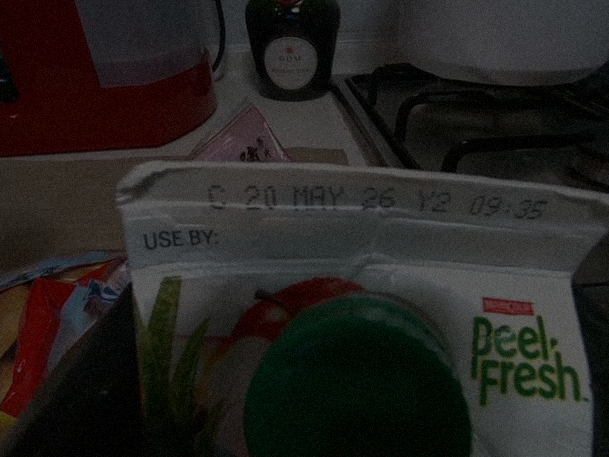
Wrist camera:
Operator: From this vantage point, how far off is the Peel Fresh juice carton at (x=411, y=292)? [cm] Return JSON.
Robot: {"value_cm": 6.3}
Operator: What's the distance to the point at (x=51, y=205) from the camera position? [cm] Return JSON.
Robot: {"value_cm": 28.1}
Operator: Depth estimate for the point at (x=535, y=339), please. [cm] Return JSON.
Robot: {"value_cm": 6.2}
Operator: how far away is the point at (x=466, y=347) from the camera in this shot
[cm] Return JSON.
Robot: {"value_cm": 6.2}
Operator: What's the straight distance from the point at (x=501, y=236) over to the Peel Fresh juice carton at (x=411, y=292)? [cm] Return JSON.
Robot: {"value_cm": 1.6}
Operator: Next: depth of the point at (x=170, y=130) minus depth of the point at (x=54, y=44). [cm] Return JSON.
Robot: {"value_cm": 6.6}
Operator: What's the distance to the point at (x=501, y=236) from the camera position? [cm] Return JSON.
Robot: {"value_cm": 6.2}
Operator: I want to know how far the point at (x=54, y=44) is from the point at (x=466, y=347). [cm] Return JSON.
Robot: {"value_cm": 34.7}
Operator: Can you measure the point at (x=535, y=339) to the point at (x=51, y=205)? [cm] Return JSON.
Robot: {"value_cm": 30.1}
